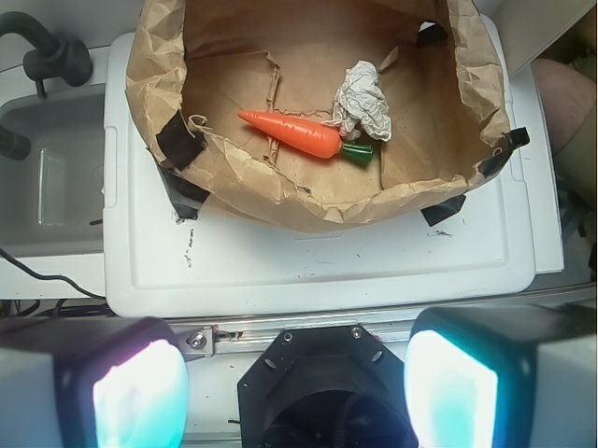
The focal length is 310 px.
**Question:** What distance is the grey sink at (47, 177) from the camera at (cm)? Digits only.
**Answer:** 30.6

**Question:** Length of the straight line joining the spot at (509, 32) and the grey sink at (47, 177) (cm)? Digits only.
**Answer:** 49.4

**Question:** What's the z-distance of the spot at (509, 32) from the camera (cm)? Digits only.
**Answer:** 27.8

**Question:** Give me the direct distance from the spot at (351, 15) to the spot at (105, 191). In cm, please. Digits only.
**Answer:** 29.2

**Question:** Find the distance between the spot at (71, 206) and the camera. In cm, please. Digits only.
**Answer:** 30.2

